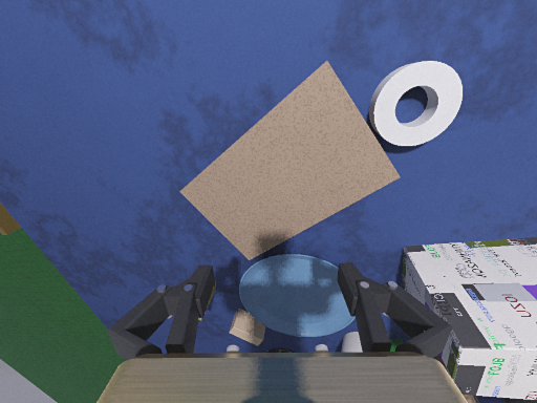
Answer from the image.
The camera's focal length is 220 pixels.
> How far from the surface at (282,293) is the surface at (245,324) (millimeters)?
86 millimeters
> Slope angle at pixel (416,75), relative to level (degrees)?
0 degrees
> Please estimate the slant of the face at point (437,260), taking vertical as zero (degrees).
0 degrees
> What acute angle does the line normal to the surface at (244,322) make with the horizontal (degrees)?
0 degrees
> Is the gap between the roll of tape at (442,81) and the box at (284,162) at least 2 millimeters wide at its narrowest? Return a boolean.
true
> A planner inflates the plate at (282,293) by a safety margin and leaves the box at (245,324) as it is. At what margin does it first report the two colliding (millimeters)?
6 millimeters
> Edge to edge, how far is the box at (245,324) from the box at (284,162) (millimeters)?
133 millimeters
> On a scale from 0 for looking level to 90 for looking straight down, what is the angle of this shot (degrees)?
60 degrees
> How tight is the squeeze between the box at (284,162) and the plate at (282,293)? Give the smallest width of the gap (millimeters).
12 millimeters
